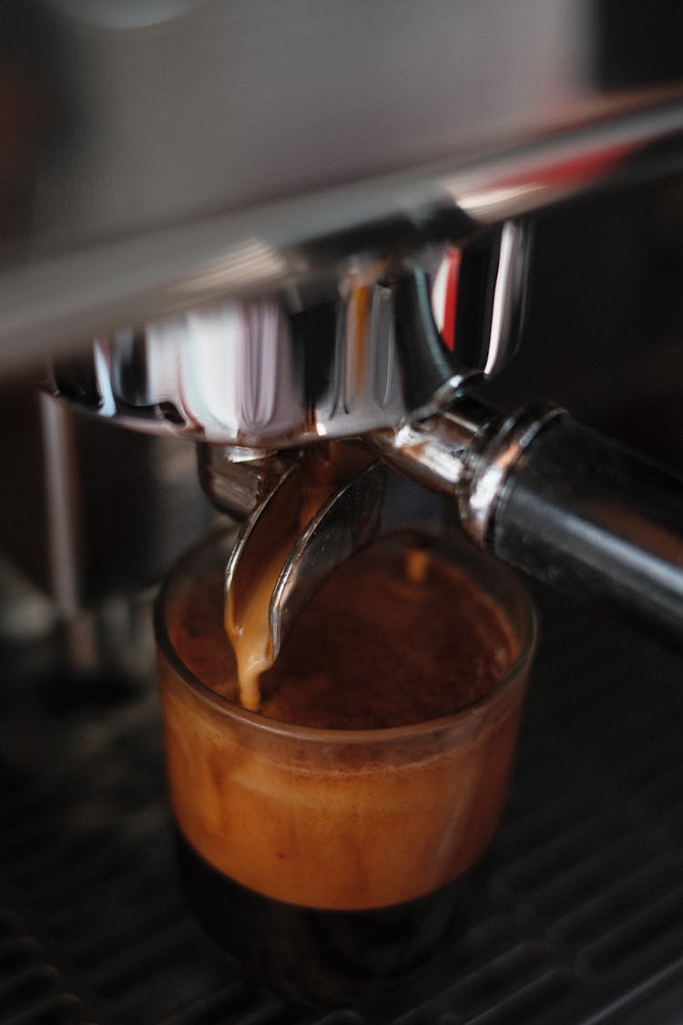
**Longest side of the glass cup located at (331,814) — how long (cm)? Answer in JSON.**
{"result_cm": 7.7}

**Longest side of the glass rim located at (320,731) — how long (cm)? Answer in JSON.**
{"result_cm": 5.6}

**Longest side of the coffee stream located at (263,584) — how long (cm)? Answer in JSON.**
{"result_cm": 4.3}

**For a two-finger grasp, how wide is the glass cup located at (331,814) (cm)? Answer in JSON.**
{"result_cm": 5.4}

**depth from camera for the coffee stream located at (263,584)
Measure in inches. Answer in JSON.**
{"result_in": 10.8}

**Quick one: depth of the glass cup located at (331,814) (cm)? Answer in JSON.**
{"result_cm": 28.8}

